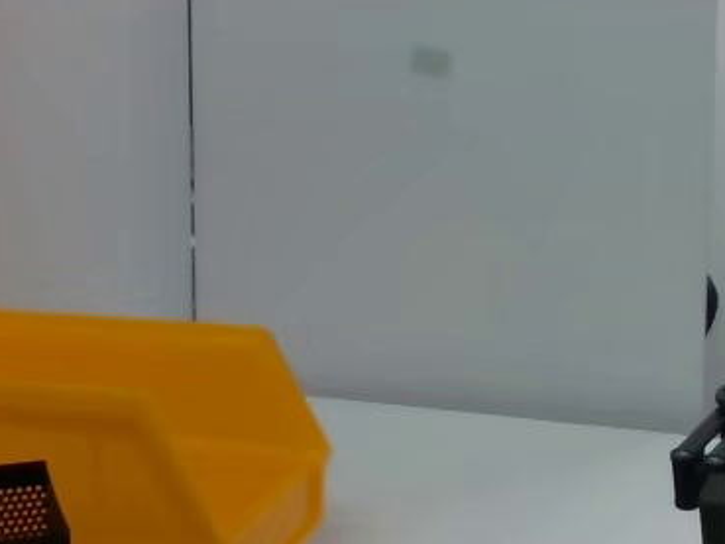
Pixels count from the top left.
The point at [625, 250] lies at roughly 89 centimeters from the camera.
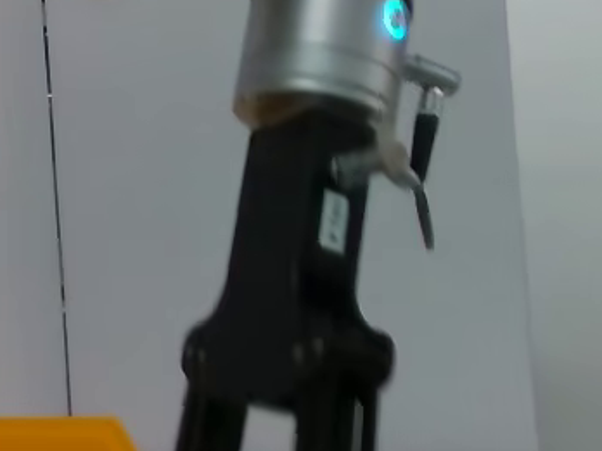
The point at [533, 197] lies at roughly 244 centimeters from the camera.
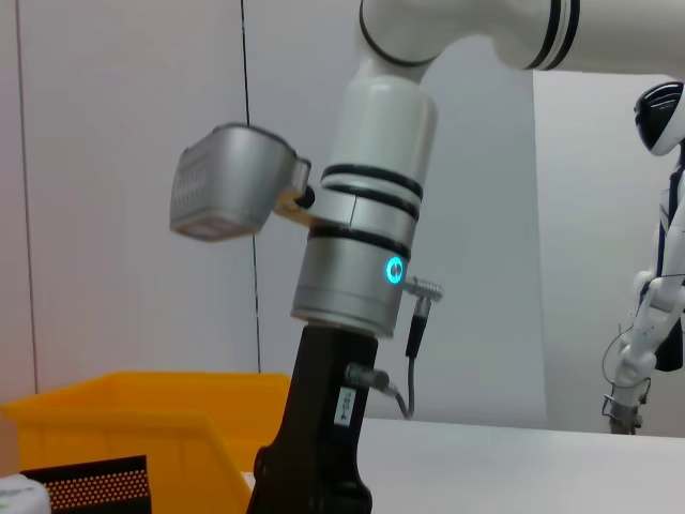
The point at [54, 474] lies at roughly 39 centimeters from the camera.
